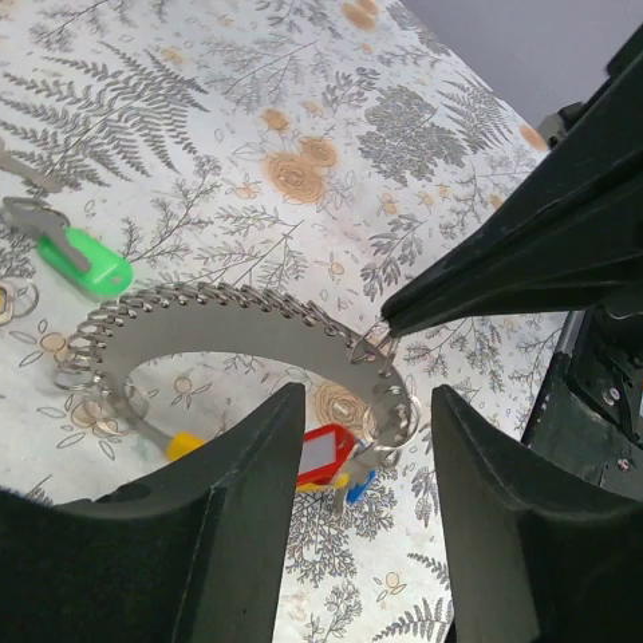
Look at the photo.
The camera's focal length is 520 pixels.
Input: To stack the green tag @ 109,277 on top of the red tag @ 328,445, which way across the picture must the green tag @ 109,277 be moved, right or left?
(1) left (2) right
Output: (2)
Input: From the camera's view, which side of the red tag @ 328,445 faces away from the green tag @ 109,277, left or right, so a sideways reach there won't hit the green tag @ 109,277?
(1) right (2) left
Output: (1)
